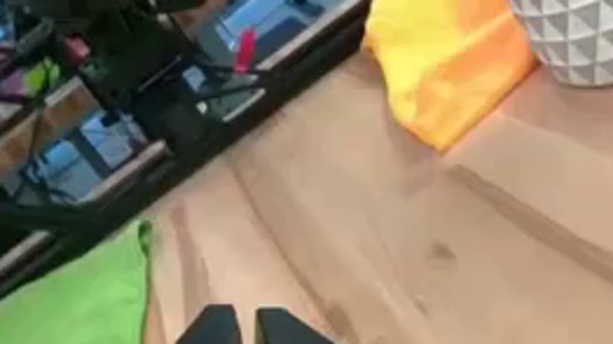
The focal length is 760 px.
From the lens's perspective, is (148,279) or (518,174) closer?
(518,174)

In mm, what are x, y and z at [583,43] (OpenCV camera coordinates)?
(151, -71, 454)

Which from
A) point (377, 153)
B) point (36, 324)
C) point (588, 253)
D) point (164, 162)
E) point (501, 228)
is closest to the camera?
point (588, 253)

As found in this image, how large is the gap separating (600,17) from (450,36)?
213mm

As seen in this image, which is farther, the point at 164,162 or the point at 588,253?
the point at 164,162

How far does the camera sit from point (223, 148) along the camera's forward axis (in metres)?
0.768

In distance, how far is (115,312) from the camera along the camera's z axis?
580mm

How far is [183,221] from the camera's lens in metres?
0.666

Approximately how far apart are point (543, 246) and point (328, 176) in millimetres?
222

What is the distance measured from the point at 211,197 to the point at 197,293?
0.154 meters

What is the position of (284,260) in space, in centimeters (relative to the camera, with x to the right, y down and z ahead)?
(-1.6, 6.0, 50.8)

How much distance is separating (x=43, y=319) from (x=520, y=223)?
437mm

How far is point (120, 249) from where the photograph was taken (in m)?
0.681

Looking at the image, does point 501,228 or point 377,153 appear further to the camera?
point 377,153

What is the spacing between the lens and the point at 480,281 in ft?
1.267

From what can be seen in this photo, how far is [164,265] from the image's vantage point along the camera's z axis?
61.0 cm

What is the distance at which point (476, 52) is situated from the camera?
55.7cm

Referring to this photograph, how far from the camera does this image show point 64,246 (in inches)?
29.85

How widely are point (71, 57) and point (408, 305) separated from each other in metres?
0.428

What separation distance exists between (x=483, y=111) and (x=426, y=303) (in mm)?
180

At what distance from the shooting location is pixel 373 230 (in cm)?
48.0

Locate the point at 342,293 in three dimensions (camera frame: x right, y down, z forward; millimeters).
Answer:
(19, 70, 440)

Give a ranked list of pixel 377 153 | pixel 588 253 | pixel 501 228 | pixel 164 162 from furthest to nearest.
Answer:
pixel 164 162
pixel 377 153
pixel 501 228
pixel 588 253
